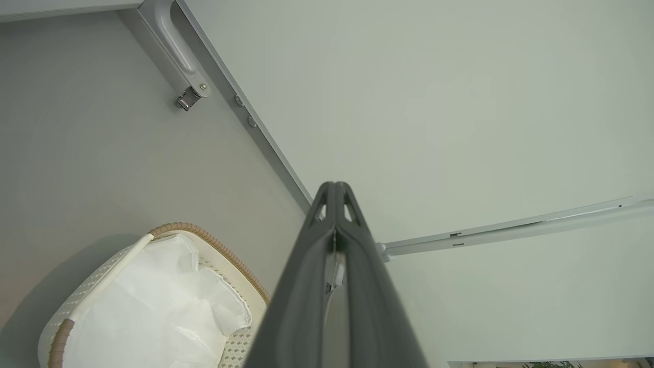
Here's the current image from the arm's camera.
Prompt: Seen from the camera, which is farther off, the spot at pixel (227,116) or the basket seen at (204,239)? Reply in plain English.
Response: Looking at the spot at pixel (227,116) and the basket seen at (204,239), the one further back is the spot at pixel (227,116).

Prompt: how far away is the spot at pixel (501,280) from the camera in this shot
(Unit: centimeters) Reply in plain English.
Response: The spot at pixel (501,280) sits 89.6 centimetres from the camera.

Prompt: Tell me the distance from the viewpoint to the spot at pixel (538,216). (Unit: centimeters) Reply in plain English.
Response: The camera depth at the spot at pixel (538,216) is 72.0 centimetres.

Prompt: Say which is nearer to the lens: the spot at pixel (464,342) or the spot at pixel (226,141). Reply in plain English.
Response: Of the spot at pixel (464,342) and the spot at pixel (226,141), the one in front from the camera's view is the spot at pixel (226,141).

